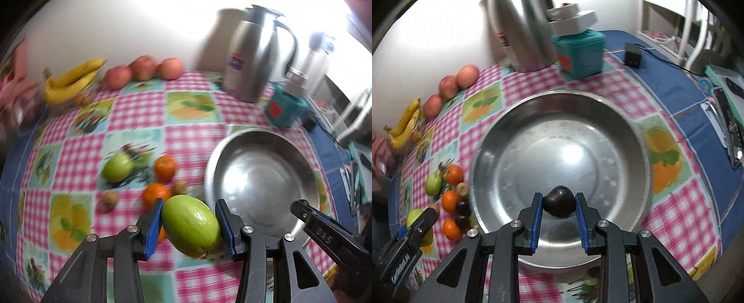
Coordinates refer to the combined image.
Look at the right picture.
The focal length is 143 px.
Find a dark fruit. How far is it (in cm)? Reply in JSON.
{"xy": [558, 202], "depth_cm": 10.8}
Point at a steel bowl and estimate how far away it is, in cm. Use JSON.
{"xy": [502, 149], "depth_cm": 21.0}
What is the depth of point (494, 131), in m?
0.20
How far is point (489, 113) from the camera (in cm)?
25.6
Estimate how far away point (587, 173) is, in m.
0.18
